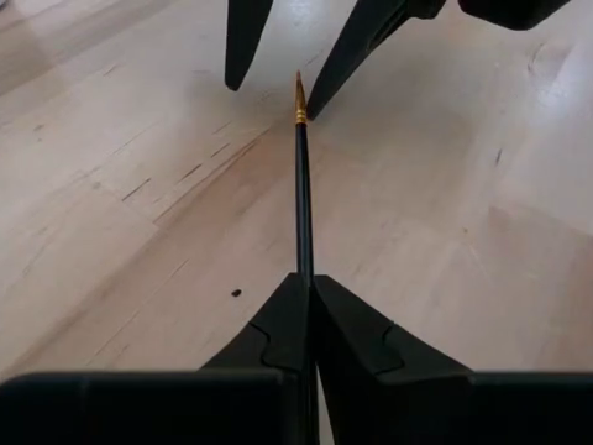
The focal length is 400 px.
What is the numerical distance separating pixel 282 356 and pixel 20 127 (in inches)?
6.56

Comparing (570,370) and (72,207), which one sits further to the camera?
(72,207)

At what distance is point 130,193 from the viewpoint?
0.149 meters

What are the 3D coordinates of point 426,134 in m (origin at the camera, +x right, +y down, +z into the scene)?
(0.057, -0.039, 0.180)

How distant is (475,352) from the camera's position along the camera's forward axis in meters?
0.124

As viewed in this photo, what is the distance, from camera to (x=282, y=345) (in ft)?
0.220

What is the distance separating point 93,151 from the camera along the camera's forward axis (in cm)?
16.0

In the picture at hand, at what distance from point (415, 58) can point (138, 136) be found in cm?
14.7

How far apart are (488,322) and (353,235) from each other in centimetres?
5.1

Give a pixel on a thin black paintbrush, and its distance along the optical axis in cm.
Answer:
(303, 186), 14.7 cm

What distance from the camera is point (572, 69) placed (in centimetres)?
21.9

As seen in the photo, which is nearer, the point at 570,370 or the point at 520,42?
the point at 570,370

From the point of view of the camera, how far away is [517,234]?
152 millimetres

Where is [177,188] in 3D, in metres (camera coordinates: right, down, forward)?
(-0.046, -0.013, 0.152)

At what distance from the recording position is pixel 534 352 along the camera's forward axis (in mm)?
125

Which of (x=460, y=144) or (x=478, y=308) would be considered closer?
(x=478, y=308)

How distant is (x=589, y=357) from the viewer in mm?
126

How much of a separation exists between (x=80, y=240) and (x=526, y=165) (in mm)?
179
